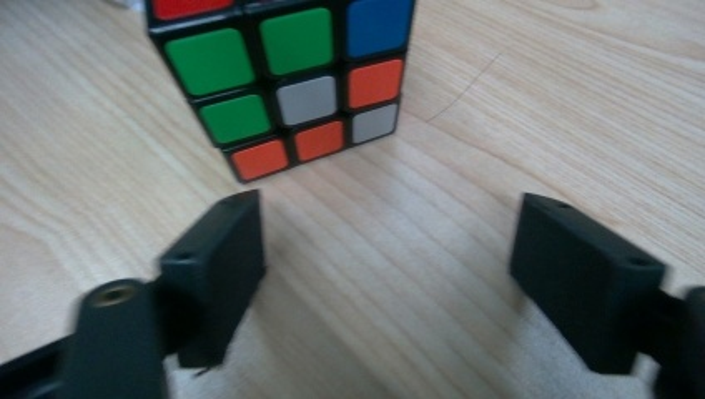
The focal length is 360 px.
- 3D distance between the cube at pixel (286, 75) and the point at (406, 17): 2.8 cm
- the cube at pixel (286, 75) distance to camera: 7.7 cm
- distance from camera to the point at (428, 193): 11.4 cm
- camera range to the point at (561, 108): 13.0 cm
